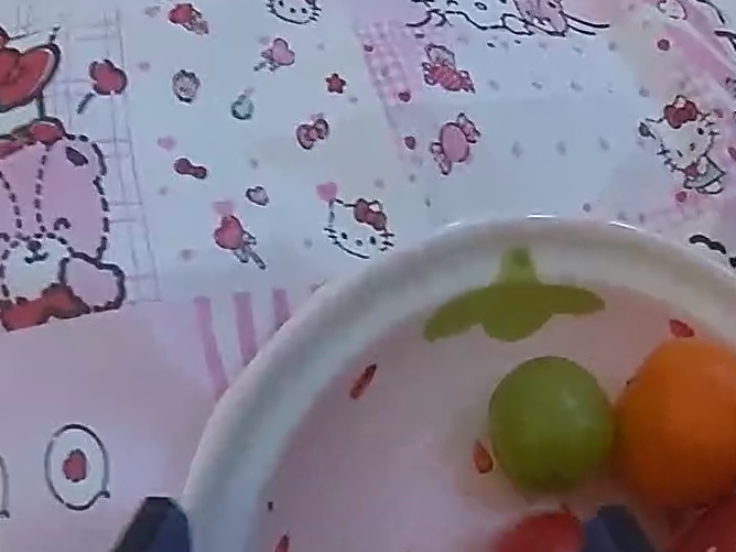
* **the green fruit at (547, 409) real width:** 3cm
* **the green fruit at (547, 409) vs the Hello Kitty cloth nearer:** the green fruit
